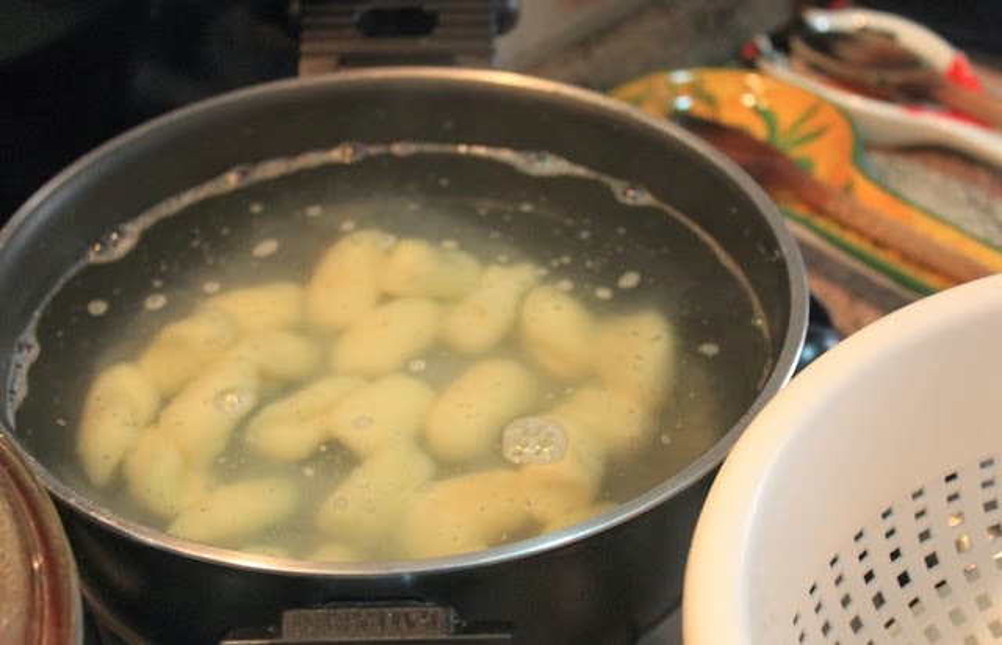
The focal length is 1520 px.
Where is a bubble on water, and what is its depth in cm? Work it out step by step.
Location: (534, 440)
Edge pixels: (501, 442), (565, 440)
Span in the image = sqrt((565 - 501)^2 + (442 - 440)^2) = 64 px
Physical span ≈ 1.7 cm
Distance = focal length * physical span / span in the image = 1520 * 1.7 / 64 = 40.4 cm
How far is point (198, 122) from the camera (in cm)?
45.2
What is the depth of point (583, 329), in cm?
43.9
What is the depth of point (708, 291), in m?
0.445
